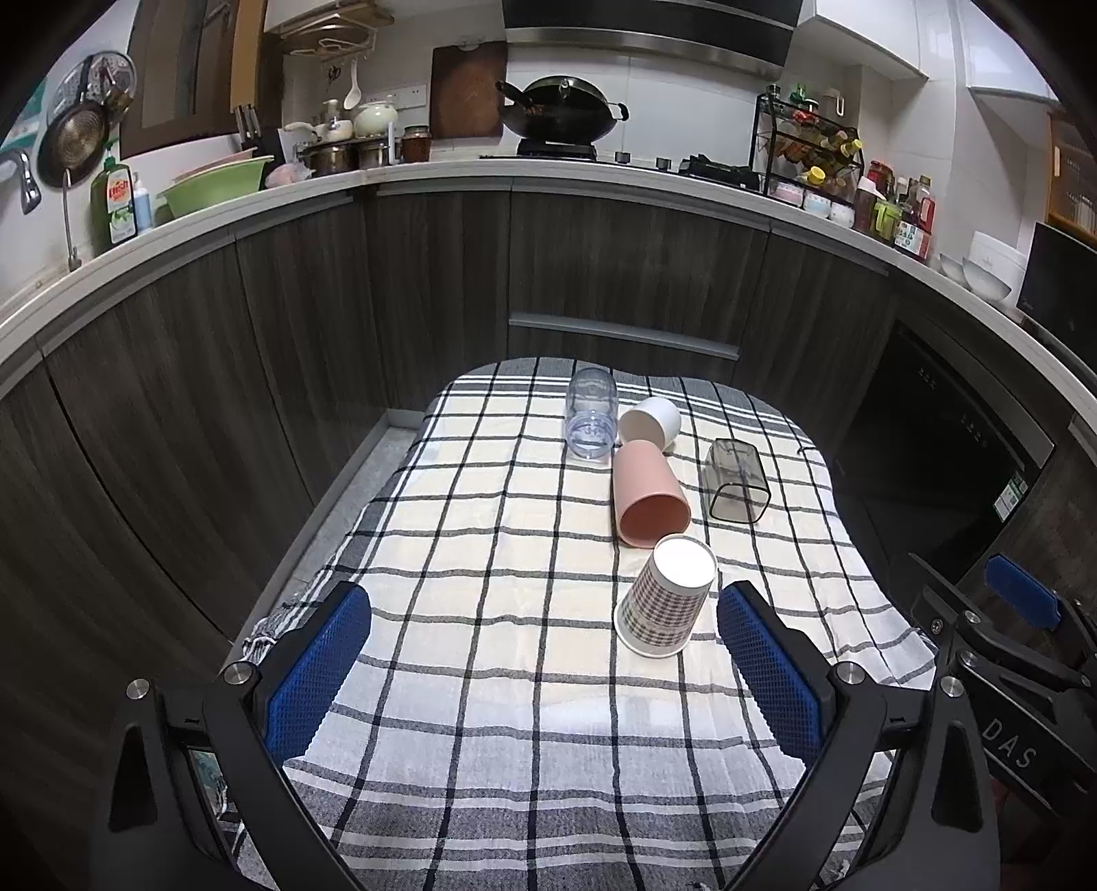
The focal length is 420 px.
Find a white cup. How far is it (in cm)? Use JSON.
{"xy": [650, 424], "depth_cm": 49.9}
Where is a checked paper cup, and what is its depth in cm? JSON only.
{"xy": [667, 597], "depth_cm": 28.8}
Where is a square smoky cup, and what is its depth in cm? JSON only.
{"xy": [738, 480], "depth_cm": 43.0}
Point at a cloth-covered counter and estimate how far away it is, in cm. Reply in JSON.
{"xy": [480, 686], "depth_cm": 29.6}
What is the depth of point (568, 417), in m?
0.512
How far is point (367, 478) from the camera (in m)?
1.120
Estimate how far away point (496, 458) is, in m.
0.515
